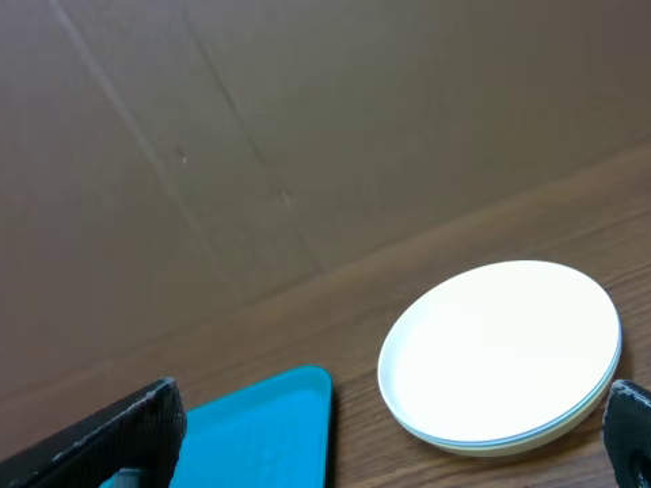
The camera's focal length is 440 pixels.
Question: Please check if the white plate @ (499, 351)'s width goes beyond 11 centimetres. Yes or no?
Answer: Yes

